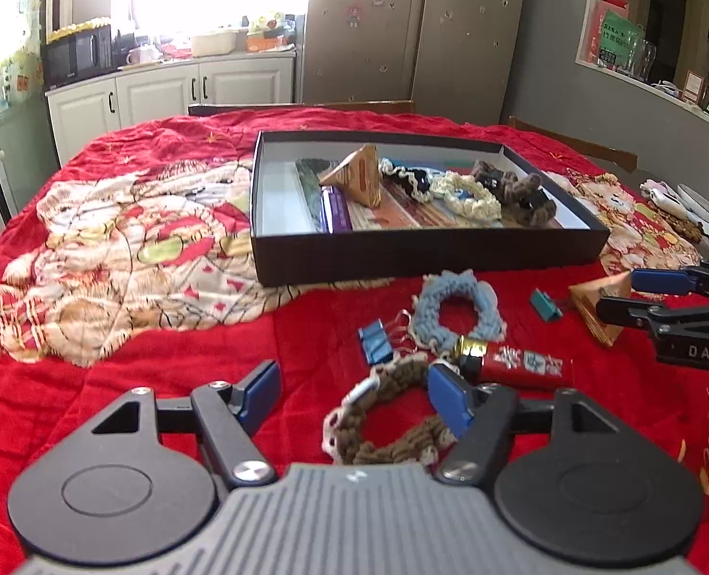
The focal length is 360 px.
(1) Say the depth of point (405,363).
Solution: 18.7cm.
(2) Under 8cm from the camera, point (305,373)?
Solution: No.
(3) Between point (441,2) and point (540,89), what's closest to the camera?
Solution: Point (441,2).
(4) Point (540,89) and point (299,132): distance?
Solution: 137.4cm.
(5) Please identify which of point (394,70) and point (299,132) is nearest the camera.
Solution: Point (299,132).
